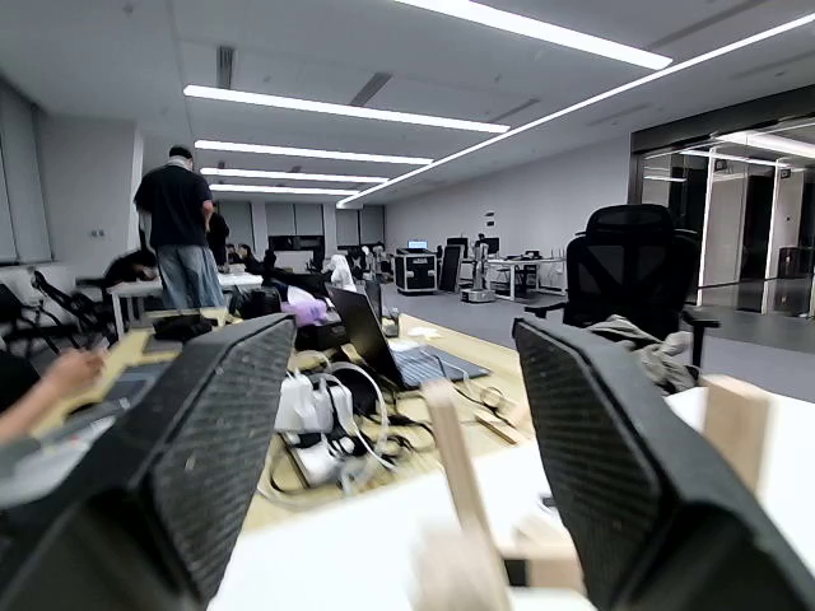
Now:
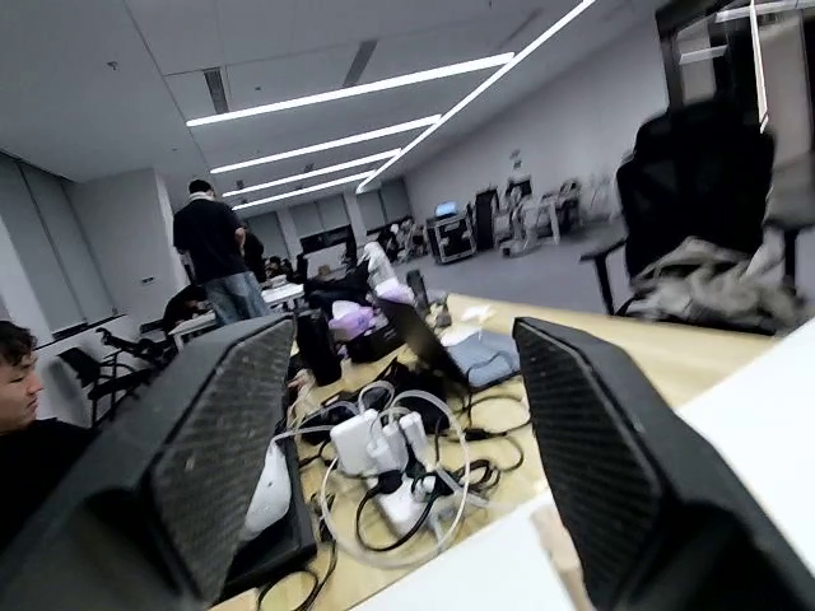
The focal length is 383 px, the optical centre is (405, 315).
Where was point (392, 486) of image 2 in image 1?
[310, 443]
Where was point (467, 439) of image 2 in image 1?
[389, 422]
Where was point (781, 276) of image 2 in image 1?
[688, 360]
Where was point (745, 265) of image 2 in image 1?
[660, 344]
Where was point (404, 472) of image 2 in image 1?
[323, 433]
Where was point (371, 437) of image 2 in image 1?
[300, 399]
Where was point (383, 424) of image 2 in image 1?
[315, 388]
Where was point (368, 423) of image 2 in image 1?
[300, 387]
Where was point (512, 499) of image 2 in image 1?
[417, 472]
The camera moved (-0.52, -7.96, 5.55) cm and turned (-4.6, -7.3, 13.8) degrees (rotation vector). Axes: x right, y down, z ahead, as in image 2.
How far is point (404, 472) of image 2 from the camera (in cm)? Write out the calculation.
Match in image 1: (323, 433)
Lens distortion: small
Without the rotation = (323, 433) rotated by (4.6, 7.3, -13.8) degrees = (399, 409)
Parallax in y = 409 - 472 = -63 px
Pixels from centre = 409 - 315 = 94 px
Depth = (focal length · move down - pixels from centre · move ahead) / parallax = (383 · (-7.96) - 94 · 5.55) / (-63) = (-3048.68 - 521.7) / (-63) = -3570.38 / (-63) = 56.7 cm
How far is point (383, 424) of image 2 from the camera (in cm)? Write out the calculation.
Match in image 1: (315, 388)
Lens distortion: small
Without the rotation = (315, 388) rotated by (4.6, 7.3, -13.8) degrees = (381, 369)
Parallax in y = 369 - 424 = -55 px
Pixels from centre = 369 - 315 = 54 px
Depth = (focal length · move down - pixels from centre · move ahead) / parallax = (383 · (-7.96) - 54 · 5.55) / (-55) = (-3048.68 - 299.7) / (-55) = -3348.38 / (-55) = 60.9 cm
